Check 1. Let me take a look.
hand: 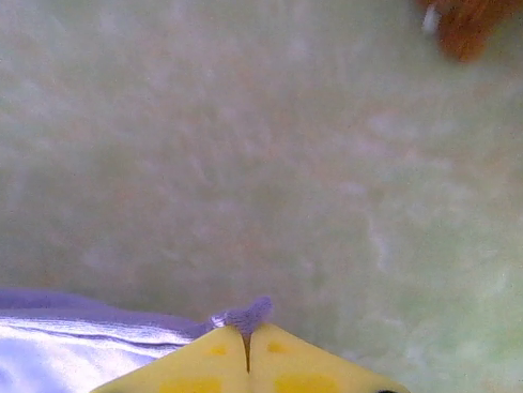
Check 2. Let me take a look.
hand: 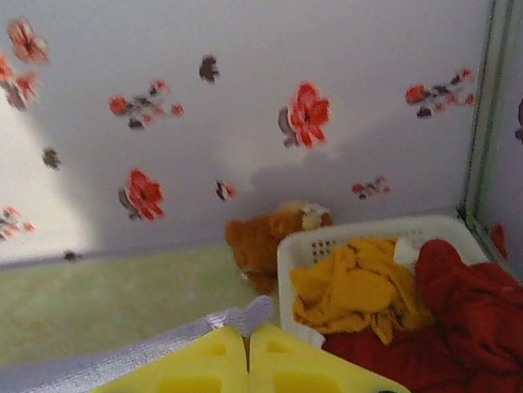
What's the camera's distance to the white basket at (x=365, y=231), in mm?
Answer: 621 mm.
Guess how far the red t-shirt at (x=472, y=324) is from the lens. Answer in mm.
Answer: 421 mm.
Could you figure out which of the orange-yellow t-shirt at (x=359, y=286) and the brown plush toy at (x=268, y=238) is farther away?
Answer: The brown plush toy.
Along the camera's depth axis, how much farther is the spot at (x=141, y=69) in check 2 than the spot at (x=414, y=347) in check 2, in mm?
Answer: 158 mm.
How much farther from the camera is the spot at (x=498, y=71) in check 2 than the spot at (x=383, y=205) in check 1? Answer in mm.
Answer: 308 mm.
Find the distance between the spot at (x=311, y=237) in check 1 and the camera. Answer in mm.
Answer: 328 mm.
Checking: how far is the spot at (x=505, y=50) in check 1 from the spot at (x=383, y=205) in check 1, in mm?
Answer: 161 mm.
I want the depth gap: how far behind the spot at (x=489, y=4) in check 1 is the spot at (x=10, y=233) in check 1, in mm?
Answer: 59 mm.
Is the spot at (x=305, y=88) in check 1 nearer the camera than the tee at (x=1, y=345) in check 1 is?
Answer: No.
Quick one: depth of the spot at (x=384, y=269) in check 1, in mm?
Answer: 318 mm.
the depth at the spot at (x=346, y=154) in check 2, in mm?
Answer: 733 mm.
